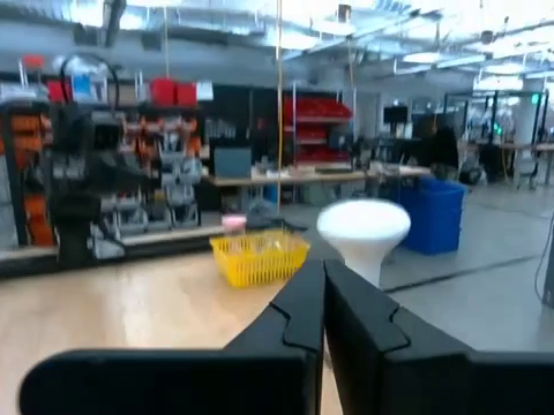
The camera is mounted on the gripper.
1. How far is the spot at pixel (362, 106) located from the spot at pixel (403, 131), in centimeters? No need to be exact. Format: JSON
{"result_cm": 69}
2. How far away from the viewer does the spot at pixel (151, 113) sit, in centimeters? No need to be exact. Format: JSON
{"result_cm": 218}
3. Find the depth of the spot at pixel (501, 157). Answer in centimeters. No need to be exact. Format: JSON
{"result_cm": 539}
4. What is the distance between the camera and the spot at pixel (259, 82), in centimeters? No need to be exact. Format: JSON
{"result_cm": 489}
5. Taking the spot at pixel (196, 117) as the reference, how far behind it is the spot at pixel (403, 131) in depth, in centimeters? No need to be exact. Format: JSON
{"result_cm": 254}
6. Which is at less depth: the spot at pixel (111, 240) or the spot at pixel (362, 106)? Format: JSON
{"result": "spot at pixel (111, 240)"}
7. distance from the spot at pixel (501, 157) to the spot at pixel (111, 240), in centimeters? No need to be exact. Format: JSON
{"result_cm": 595}
